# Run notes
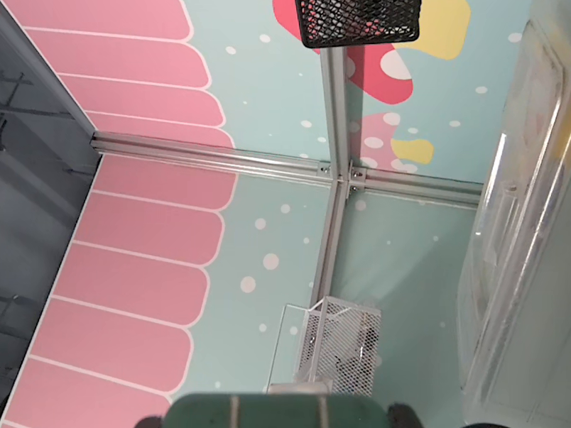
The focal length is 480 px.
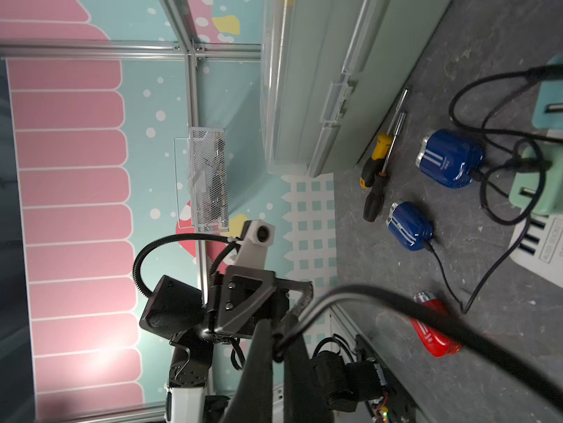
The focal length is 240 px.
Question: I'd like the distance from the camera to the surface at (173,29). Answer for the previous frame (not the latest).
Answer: About 67.1 cm from the camera.

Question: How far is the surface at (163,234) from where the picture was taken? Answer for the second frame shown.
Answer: Roughly 73.4 cm.

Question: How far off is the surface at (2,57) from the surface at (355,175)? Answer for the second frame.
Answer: Straight line: 104.1 cm.

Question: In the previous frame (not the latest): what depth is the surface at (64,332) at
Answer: Close to 89.7 cm.

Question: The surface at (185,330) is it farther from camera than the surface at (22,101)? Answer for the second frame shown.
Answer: nope

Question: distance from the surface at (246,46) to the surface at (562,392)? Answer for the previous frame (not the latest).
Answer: 53.9 cm

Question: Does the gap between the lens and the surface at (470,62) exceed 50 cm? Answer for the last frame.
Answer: nope

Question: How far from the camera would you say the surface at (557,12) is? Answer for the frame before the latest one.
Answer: Approximately 38.9 cm.

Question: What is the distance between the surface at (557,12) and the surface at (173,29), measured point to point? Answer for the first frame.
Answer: I get 48.8 cm.

